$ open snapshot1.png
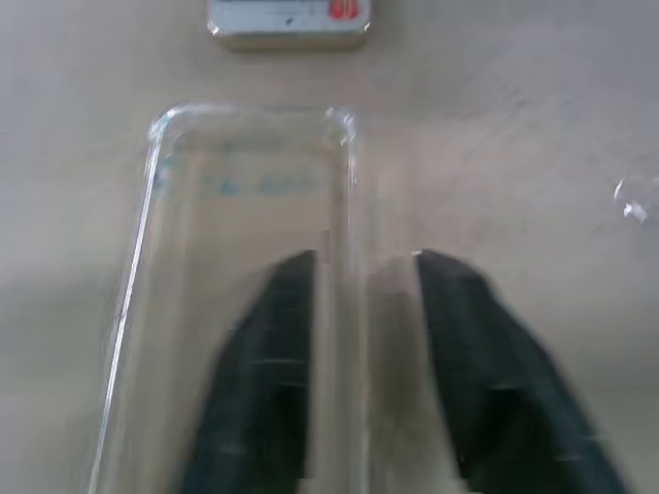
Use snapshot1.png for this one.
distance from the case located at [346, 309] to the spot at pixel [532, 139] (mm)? Roughly 80 mm in a straight line.
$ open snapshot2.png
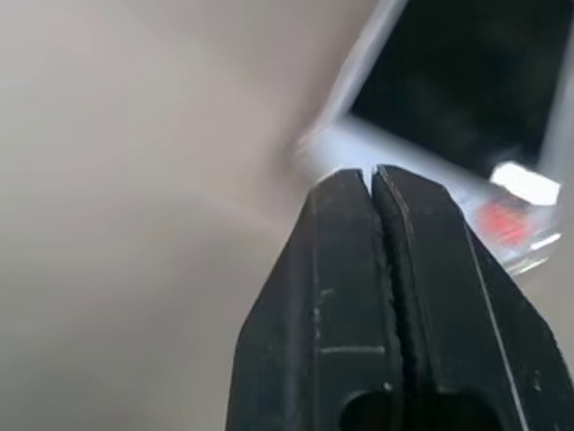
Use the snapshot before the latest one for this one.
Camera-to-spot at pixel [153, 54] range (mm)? It's about 135 mm away.
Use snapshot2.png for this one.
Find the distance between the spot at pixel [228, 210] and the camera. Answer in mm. The spot at pixel [228, 210] sits about 146 mm away.
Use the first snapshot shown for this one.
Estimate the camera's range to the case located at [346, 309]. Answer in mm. I'd estimate 105 mm.
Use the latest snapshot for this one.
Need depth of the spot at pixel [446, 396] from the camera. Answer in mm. Its depth is about 58 mm.
